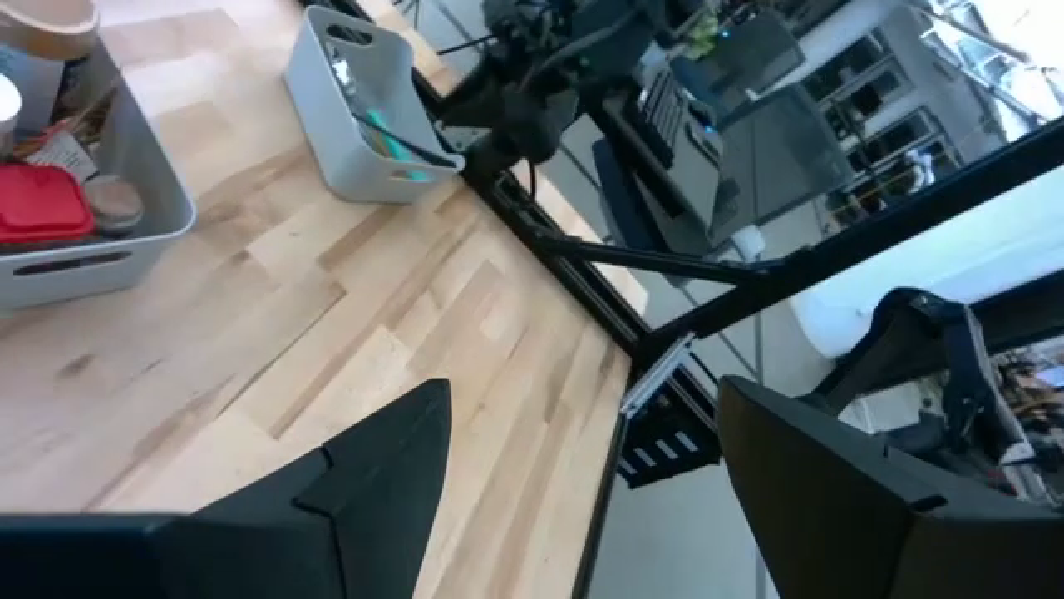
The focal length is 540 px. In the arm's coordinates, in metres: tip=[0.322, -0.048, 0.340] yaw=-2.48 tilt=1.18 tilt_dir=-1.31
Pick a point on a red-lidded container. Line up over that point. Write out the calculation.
Red-lidded container: pixel (45, 215)
Where the gripper would land: below the picture
Gap right in the picture: about -0.136 m
Gap up in the picture: about 0.168 m
Picture right, in the arm's axes = (cos(yaw), sin(yaw)) = (cos(-2.48), sin(-2.48)) = (-0.789, -0.614)
Picture up, in the arm's axes = (-sin(yaw), cos(yaw)) = (0.614, -0.789)
Move = gap right * picture right + gap up * picture up = -0.136 * (-0.789, -0.614) + 0.168 * (0.614, -0.789) = (0.210, -0.049) m
Target = tip + move = (0.322, -0.048) + (0.210, -0.049) = (0.532, -0.097) m
Length of the move = sqrt(0.210^2 + (-0.049)^2) = 0.216 m
Already lined up (within 0.02 m)? 0.216 >= 0.02, so no
